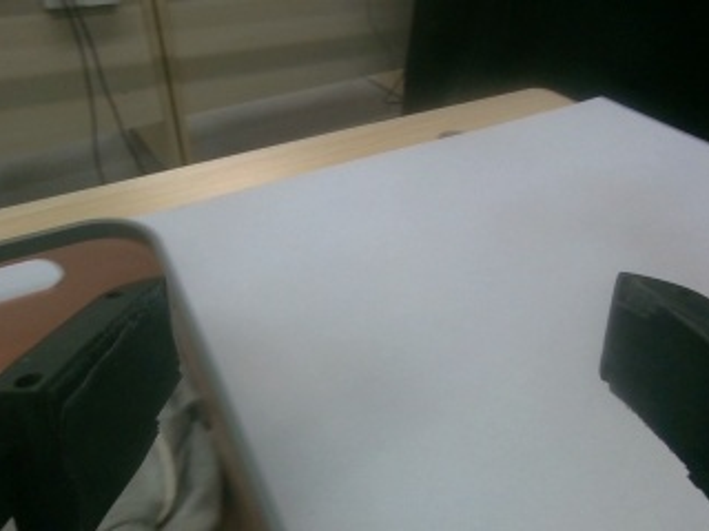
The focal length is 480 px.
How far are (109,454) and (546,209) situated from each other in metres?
0.459

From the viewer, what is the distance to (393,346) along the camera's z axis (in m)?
0.327

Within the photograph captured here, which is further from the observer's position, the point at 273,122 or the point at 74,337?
the point at 273,122

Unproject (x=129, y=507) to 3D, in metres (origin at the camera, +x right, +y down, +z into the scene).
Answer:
(-0.085, 0.091, 0.178)

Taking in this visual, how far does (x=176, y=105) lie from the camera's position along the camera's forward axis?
145.9 centimetres

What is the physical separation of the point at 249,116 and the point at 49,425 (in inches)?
76.44

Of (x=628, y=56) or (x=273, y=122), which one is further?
(x=273, y=122)

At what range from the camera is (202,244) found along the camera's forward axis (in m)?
0.390

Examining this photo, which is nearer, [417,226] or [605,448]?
[605,448]

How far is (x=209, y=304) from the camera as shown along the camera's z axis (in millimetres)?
343

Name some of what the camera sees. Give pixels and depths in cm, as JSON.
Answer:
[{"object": "cloth", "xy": [173, 470], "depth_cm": 19.2}]

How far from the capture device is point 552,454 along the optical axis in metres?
0.277

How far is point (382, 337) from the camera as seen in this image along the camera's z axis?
1.089 ft

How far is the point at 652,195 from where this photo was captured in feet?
1.631

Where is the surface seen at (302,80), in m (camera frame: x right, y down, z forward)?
(-0.183, -0.645, 1.669)

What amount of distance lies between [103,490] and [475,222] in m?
0.406

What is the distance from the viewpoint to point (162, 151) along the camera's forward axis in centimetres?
154.3

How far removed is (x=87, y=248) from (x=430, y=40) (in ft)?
4.838
